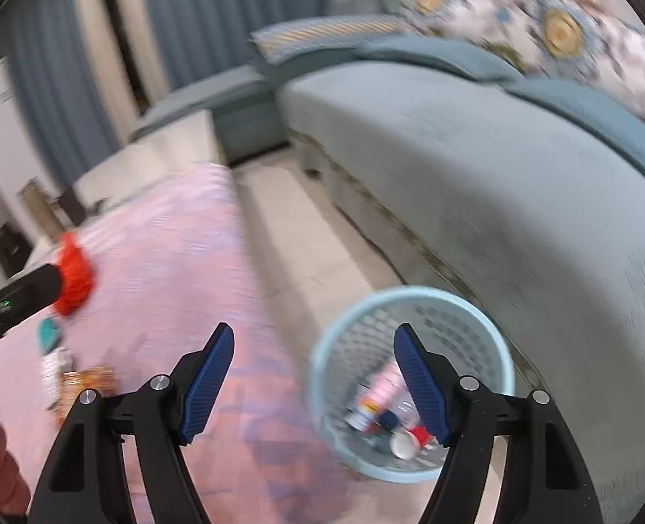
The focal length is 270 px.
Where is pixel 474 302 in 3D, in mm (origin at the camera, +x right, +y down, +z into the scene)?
(263, 71, 416)

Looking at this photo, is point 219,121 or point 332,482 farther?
point 219,121

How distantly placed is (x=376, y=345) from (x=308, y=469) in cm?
33.1

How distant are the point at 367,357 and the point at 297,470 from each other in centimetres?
34.1

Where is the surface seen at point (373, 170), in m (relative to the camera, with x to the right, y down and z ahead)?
(0.111, -0.197, 0.561)

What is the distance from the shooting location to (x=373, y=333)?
1.412ft

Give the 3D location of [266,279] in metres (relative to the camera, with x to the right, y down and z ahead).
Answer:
(-0.167, 0.053, 0.799)

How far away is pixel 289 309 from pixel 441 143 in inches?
21.55

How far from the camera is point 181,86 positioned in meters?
1.634

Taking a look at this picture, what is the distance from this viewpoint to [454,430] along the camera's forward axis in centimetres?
5.8

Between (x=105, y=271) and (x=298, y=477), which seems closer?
(x=298, y=477)

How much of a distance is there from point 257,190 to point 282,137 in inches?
14.50

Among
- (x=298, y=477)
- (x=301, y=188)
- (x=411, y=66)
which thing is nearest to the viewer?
(x=298, y=477)

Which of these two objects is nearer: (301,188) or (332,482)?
(332,482)

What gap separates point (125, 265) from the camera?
1.006 ft

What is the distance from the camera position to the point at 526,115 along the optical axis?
0.364m

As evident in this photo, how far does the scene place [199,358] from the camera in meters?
0.084

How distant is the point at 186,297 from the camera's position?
24.9cm

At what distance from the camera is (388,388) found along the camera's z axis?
414 mm

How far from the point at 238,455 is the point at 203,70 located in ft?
7.861

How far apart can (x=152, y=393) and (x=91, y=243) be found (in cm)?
50.1

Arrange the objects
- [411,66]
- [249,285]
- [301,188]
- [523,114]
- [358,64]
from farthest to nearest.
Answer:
1. [301,188]
2. [358,64]
3. [411,66]
4. [523,114]
5. [249,285]

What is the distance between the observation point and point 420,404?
8.2cm
